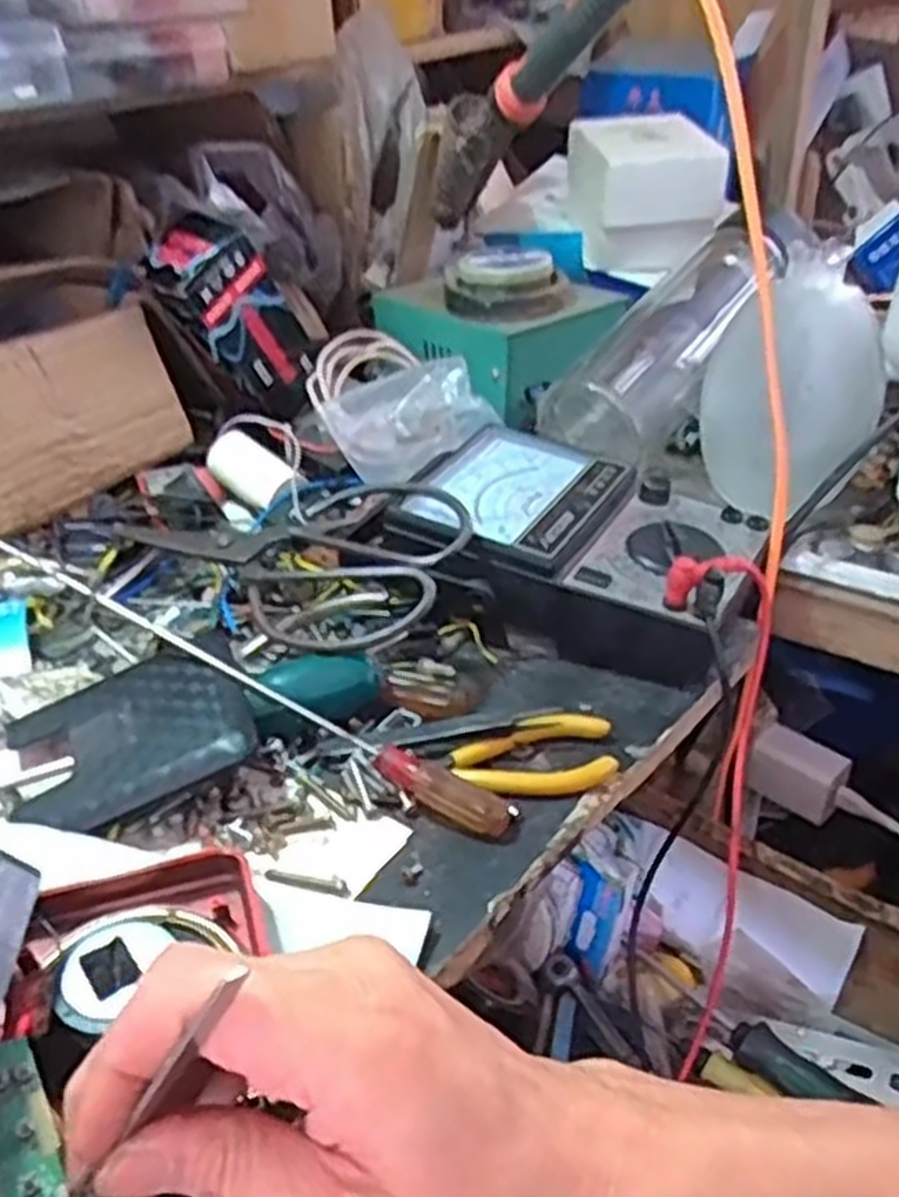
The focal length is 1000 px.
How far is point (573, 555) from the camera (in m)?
0.473
